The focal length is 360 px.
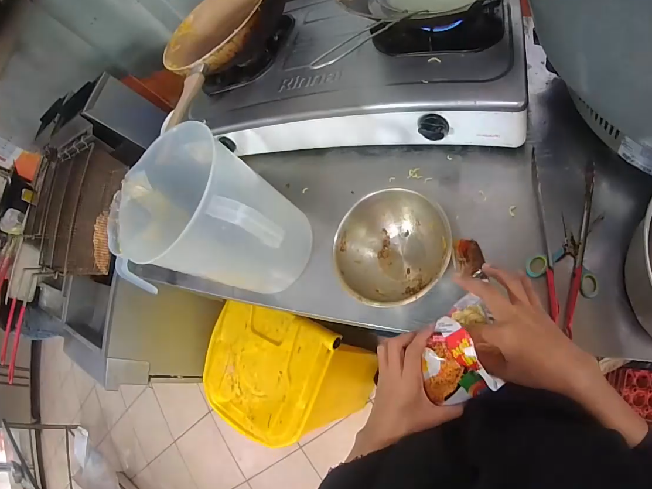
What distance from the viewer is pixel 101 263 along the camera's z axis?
82.1 cm

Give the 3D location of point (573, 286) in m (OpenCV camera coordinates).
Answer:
(0.323, 0.051, 0.391)

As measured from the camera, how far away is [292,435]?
2.726 feet

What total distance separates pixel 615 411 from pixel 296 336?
0.760 metres

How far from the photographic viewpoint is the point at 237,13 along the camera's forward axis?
673 millimetres

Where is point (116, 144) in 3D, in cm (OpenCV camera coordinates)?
(-55.7, -26.7, 80.4)

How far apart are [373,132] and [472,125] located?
0.510ft

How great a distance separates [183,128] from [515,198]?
48.0cm

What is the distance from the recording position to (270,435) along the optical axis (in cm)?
85.2

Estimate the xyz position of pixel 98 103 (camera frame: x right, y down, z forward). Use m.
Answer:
(-0.560, -0.342, 0.693)

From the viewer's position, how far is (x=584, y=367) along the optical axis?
235mm

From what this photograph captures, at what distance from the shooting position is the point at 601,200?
442 mm

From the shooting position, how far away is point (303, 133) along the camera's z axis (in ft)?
1.979

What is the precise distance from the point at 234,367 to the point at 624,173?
104.8 cm

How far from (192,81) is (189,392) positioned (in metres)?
1.578

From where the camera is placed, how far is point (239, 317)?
1.004 meters

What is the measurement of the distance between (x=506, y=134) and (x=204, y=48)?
0.641m

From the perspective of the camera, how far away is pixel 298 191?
0.661 metres
